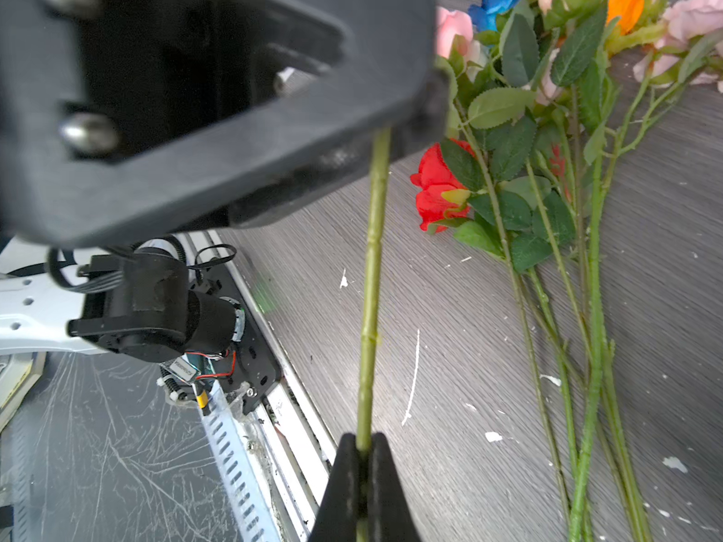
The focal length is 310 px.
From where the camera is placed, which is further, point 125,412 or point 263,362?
point 125,412

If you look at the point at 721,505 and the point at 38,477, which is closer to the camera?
the point at 721,505

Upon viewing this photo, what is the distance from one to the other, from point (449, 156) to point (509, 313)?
5.29 inches

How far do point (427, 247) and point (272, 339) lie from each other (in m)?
0.201

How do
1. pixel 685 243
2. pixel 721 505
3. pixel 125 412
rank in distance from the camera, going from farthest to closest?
1. pixel 125 412
2. pixel 685 243
3. pixel 721 505

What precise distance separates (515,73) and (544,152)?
0.219 ft

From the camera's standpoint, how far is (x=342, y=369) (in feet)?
1.019

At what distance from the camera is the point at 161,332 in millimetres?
265

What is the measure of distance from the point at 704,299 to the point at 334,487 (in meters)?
0.279

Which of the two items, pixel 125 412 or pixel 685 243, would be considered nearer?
pixel 685 243

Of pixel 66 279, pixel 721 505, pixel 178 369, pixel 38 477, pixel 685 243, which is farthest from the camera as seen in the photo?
pixel 38 477

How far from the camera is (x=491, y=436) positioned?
24.0 cm

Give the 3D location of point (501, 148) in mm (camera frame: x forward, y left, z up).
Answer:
(257, -117, 96)

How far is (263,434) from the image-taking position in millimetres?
325

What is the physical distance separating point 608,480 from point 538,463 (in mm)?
41

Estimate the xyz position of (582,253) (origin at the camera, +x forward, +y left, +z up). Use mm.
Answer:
(237, -171, 13)

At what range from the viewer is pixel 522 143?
0.243 m

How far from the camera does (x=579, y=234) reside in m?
0.238

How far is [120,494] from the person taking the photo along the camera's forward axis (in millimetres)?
386

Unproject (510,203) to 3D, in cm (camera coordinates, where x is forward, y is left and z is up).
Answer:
(26.2, -12.6, 5.4)

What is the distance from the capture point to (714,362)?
0.199 metres

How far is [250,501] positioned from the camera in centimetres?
30.8

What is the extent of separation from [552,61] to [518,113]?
0.043 meters
